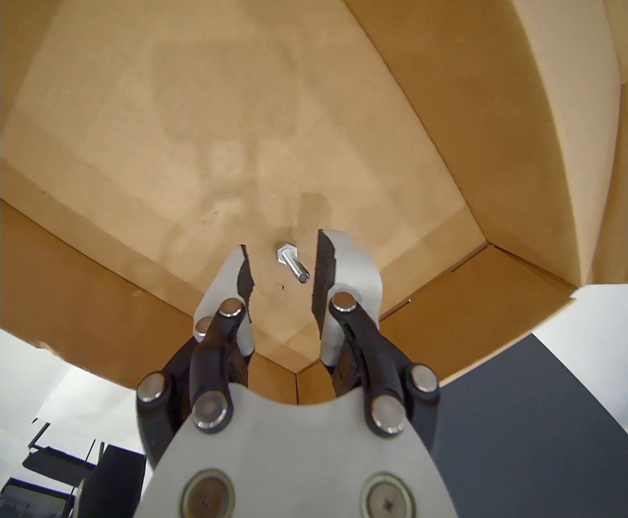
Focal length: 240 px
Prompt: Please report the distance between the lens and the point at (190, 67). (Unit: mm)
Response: 106 millimetres.

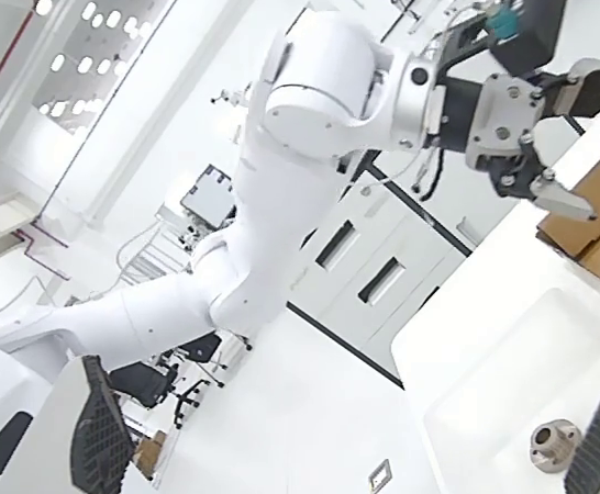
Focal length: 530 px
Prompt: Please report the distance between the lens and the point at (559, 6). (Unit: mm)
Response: 342 millimetres.

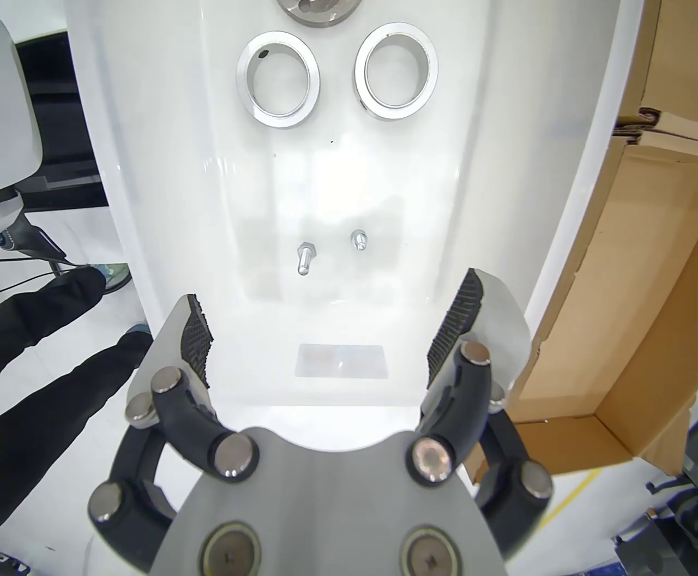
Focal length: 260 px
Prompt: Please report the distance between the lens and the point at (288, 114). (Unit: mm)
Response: 155 millimetres.

